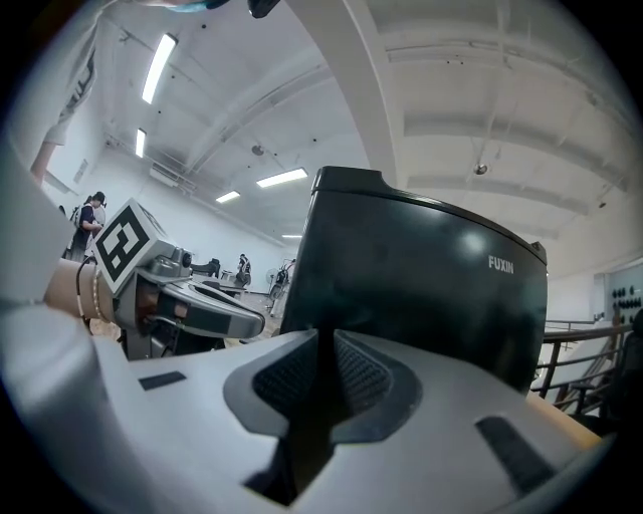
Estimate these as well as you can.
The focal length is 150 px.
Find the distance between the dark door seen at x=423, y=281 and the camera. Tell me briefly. Roughly 11 cm.
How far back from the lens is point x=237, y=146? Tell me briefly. Close to 270 cm.
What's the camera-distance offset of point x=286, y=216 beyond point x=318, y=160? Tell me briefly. I'd say 309 cm.
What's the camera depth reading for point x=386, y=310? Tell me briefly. The camera is 11 cm from point x=386, y=310.
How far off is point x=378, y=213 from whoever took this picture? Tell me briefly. Depth: 12 cm.
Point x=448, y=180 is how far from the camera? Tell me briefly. Maybe 256 cm.
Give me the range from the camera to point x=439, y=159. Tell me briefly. Looks like 217 cm.
